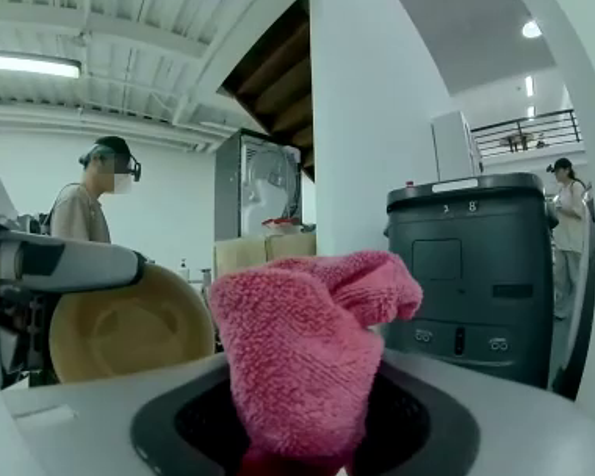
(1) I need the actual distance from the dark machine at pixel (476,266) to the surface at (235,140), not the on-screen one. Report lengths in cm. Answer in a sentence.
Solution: distance from the dark machine at pixel (476,266) to the surface at (235,140) is roughly 170.7 cm
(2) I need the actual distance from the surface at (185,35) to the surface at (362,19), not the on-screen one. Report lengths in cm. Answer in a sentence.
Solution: distance from the surface at (185,35) to the surface at (362,19) is roughly 150.4 cm
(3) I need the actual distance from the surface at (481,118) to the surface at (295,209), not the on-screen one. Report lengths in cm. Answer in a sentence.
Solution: distance from the surface at (481,118) to the surface at (295,209) is roughly 461.8 cm
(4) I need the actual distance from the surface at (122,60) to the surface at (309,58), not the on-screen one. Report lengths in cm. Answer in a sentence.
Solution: distance from the surface at (122,60) to the surface at (309,58) is roughly 183.3 cm
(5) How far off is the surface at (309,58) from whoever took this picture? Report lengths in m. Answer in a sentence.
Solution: The surface at (309,58) is at a depth of 1.647 m.
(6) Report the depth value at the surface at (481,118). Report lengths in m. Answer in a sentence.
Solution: The camera sees the surface at (481,118) at a depth of 3.644 m.
